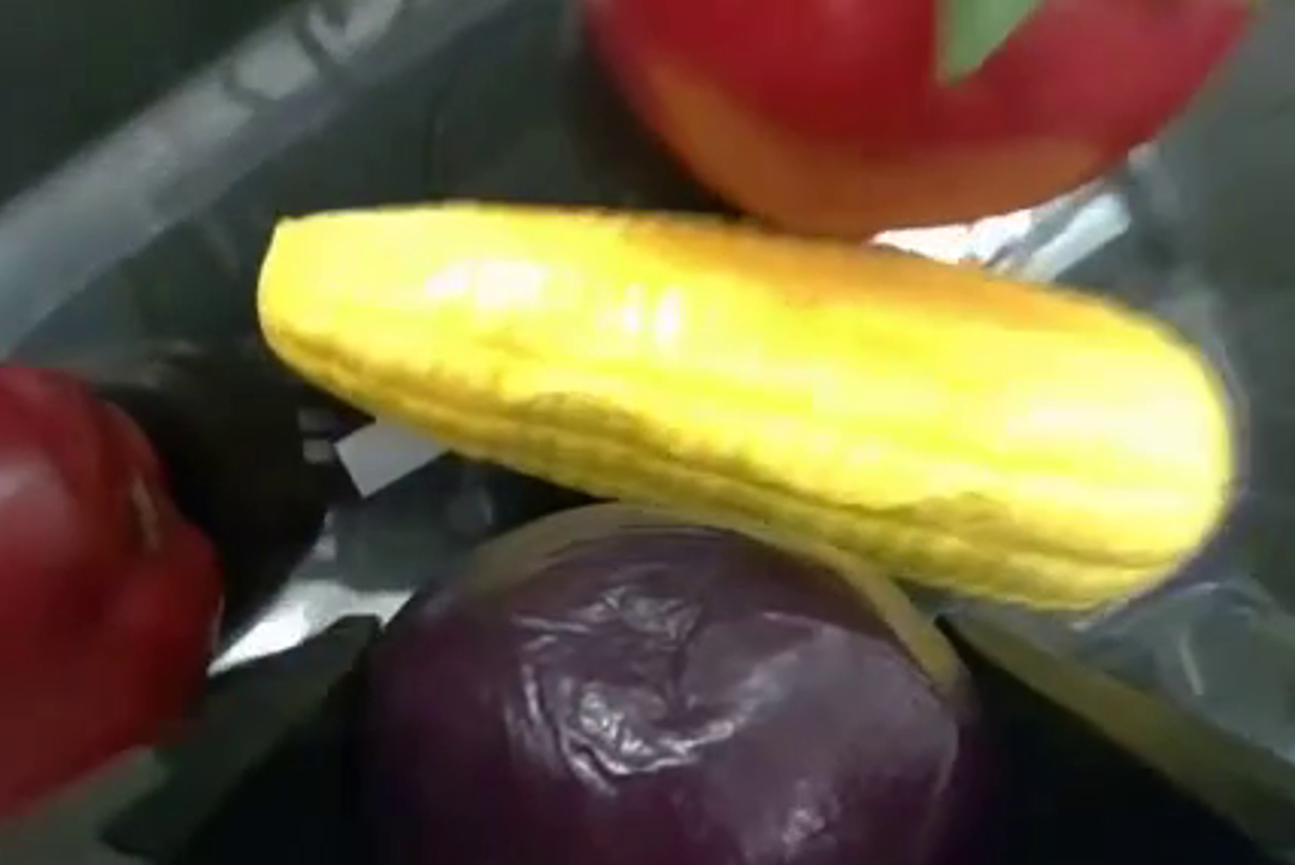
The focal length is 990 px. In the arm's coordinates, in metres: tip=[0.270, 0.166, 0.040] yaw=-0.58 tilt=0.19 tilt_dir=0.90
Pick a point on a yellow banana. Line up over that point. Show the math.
Yellow banana: pixel (768, 399)
Spot straight below the gripper: (666, 667)
Gap right in the image ≈ 0.012 m
Gap up in the image ≈ 0.029 m
Image right, in the arm's axes = (cos(yaw), sin(yaw)) = (cos(-0.58), sin(-0.58)) = (0.836, -0.548)
Image up, in the arm's axes = (-sin(yaw), cos(yaw)) = (0.548, 0.836)
Move = gap right · image right + gap up · image up = 0.012 · (0.836, -0.548) + 0.029 · (0.548, 0.836) = (0.026, 0.018) m
Goal = tip + move = (0.270, 0.166) + (0.026, 0.018) = (0.296, 0.184) m
Distance to move = √(0.026² + 0.018²) = 0.032 m
Lined up before the move (within 0.02 m)? 0.032 ≥ 0.02, so no
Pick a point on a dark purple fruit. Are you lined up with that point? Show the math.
Dark purple fruit: pixel (662, 763)
Spot straight below the gripper: (666, 667)
Gap right in the image ≈ -0.004 m
Gap up in the image ≈ 0.004 m
Image right, in the arm's axes = (cos(yaw), sin(yaw)) = (cos(-0.58), sin(-0.58)) = (0.836, -0.548)
Image up, in the arm's axes = (-sin(yaw), cos(yaw)) = (0.548, 0.836)
Move = gap right · image right + gap up · image up = -0.004 · (0.836, -0.548) + 0.004 · (0.548, 0.836) = (-0.001, 0.006) m
Goal = tip + move = (0.270, 0.166) + (-0.001, 0.006) = (0.269, 0.172) m
Distance to move = √((-0.001)² + 0.006²) = 0.006 m
Lined up (within 0.02 m)? 0.006 < 0.02, so yes
